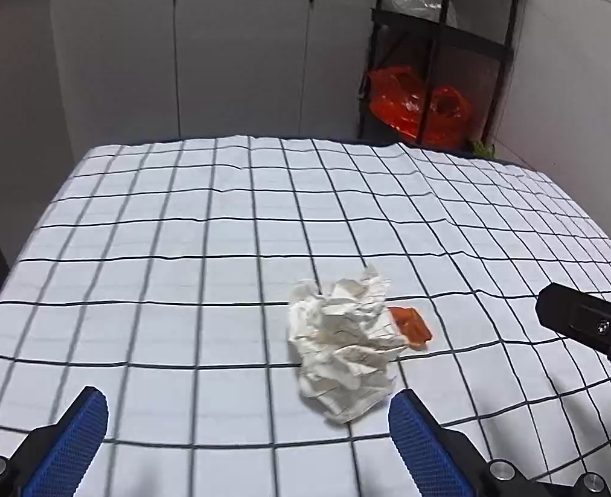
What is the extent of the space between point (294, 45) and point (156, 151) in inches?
27.58

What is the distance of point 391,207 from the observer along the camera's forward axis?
1.130ft

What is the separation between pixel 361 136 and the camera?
42.11 inches

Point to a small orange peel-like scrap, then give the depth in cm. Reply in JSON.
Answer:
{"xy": [412, 325], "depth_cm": 20.8}

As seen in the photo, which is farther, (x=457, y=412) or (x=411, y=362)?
(x=411, y=362)

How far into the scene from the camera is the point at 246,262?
25.8 cm

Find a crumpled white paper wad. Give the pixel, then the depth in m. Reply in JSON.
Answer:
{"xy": [342, 347], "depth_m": 0.161}

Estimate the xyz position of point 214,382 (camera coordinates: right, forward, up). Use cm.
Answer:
(-4.6, 18.0, -7.0)

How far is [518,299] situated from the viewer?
267 mm

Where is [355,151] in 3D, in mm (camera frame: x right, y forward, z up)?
(63, 441, 119)

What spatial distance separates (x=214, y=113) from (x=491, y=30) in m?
0.774

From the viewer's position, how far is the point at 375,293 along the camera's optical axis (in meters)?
0.176

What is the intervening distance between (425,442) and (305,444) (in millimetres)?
93

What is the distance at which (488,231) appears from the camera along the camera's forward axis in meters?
0.340

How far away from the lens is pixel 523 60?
615 mm

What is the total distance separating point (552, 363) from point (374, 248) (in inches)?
6.57

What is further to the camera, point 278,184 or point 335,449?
point 278,184

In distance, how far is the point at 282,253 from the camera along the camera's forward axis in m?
0.271

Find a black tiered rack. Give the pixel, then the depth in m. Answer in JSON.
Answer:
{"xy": [441, 25], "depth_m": 0.586}

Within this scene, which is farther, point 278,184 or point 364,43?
point 364,43
